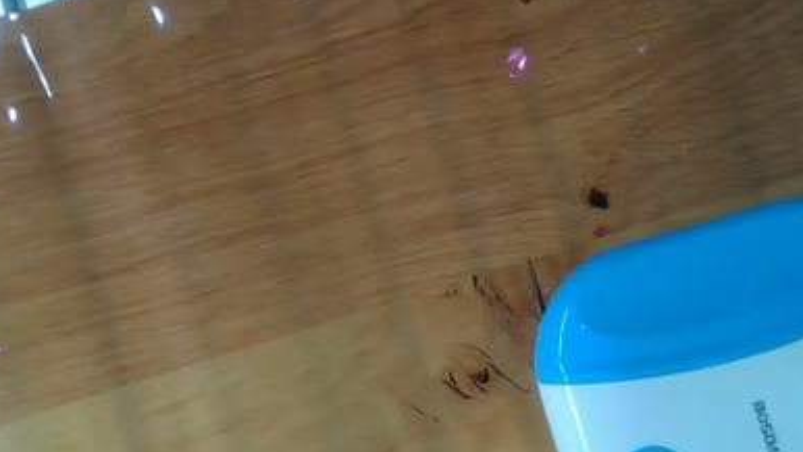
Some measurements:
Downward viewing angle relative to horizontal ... 85 deg
